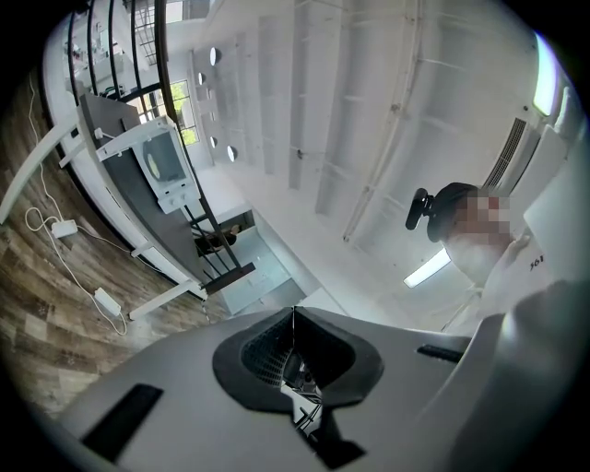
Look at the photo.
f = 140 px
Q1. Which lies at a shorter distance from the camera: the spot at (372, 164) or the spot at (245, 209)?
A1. spot at (372, 164)

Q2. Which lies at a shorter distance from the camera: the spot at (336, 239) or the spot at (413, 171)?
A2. spot at (413, 171)

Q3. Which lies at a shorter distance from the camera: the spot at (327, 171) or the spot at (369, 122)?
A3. spot at (369, 122)

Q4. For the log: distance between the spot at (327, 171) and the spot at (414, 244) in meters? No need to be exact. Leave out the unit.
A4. 2.5

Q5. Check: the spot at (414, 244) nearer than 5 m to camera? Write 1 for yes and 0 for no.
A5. 1

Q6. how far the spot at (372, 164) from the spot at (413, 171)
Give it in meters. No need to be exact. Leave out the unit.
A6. 0.7

